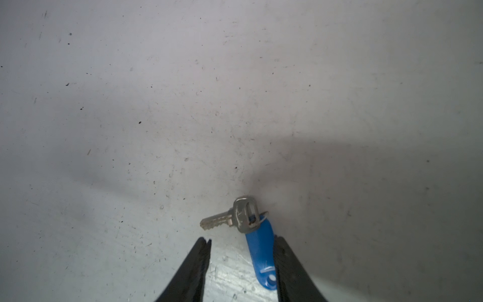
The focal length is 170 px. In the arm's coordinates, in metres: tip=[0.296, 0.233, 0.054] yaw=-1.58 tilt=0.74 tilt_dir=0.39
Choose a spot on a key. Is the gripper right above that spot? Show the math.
Key: pixel (229, 217)
Where the gripper would land: (256, 229)
Error right in the picture ≈ -0.022 m
Error up in the picture ≈ 0.007 m
Picture right, in the arm's axes = (cos(yaw), sin(yaw)) = (cos(-1.58), sin(-1.58)) = (-0.009, -1.000)
Picture up, in the arm's axes = (-sin(yaw), cos(yaw)) = (1.000, -0.009)
Move = error right × picture right + error up × picture up = -0.022 × (-0.009, -1.000) + 0.007 × (1.000, -0.009) = (0.007, 0.022) m
Target = tip + move = (0.296, 0.233) + (0.007, 0.022) = (0.303, 0.255) m
Length of the move = √(0.007² + 0.022²) = 0.023 m
Lined up (within 0.02 m)? 0.023 ≥ 0.02, so no
